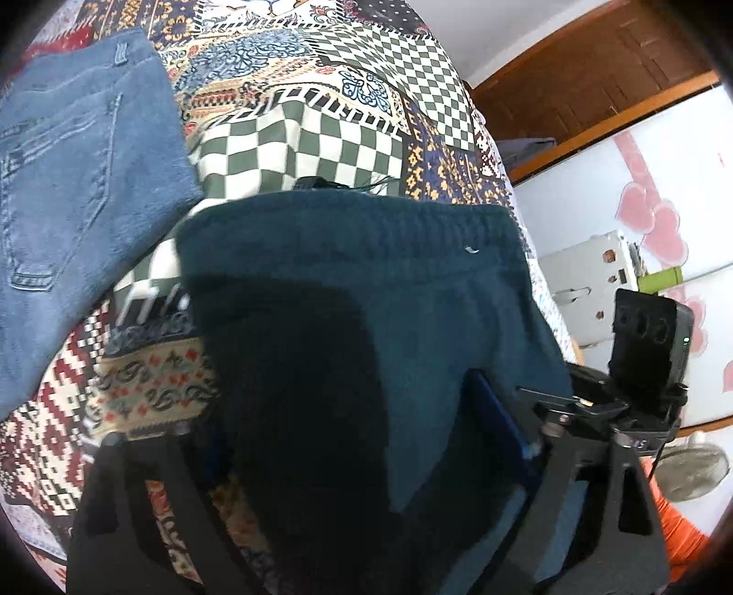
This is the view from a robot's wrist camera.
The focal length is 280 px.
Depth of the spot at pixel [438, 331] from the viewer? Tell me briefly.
12 cm, roughly.
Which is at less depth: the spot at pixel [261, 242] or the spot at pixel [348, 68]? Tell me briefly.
The spot at pixel [261, 242] is nearer.
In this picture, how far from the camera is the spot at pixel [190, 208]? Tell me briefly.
Roughly 9 cm from the viewpoint.
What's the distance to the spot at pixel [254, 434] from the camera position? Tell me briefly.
I'd say 8 cm.
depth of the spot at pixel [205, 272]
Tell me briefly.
I'd say 8 cm.
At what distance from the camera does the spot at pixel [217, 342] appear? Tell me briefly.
Maybe 8 cm.
